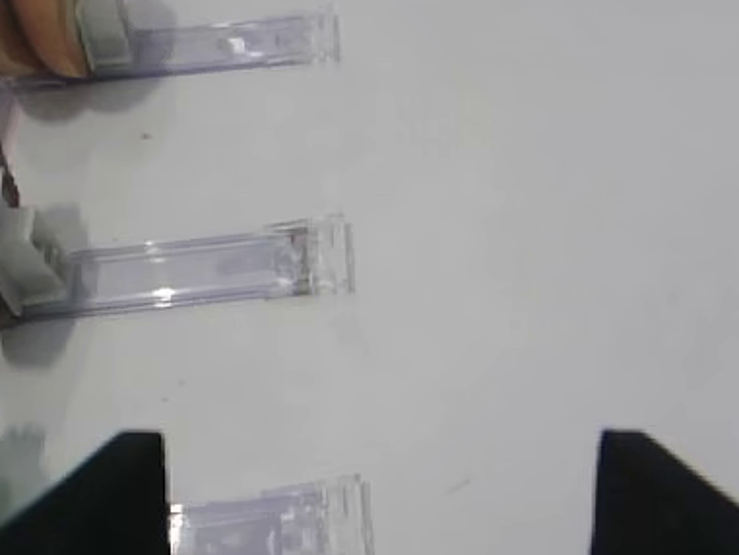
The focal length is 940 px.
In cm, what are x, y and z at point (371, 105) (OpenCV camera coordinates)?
(0.1, -8.2, 45.2)

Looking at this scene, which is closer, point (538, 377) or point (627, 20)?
point (538, 377)

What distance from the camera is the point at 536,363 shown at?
1.172ft

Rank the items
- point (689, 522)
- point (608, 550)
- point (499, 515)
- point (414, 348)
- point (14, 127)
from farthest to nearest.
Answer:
point (14, 127) → point (414, 348) → point (499, 515) → point (608, 550) → point (689, 522)

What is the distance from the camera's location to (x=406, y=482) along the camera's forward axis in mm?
329

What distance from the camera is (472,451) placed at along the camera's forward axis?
336 mm

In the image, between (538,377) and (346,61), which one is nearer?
(538,377)

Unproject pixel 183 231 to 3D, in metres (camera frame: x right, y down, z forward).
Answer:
(-0.080, -0.019, 0.407)

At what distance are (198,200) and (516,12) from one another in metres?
0.197

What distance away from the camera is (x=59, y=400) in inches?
14.02

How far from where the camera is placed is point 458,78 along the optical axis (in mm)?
461

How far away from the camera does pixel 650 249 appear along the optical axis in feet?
1.284

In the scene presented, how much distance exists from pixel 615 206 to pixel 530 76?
0.090 metres

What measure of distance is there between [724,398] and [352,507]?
0.467 ft

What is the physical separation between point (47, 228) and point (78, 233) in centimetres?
2.7

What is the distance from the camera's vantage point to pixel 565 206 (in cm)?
40.7

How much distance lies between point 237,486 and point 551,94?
0.789ft

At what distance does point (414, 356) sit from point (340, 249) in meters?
0.062

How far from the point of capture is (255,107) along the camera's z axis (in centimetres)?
45.4

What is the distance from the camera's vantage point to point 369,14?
49.3 cm

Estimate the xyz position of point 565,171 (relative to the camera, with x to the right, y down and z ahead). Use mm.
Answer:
(87, -47, 420)

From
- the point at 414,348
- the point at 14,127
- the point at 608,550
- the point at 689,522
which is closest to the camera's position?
the point at 689,522

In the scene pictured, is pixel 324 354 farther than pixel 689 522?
Yes
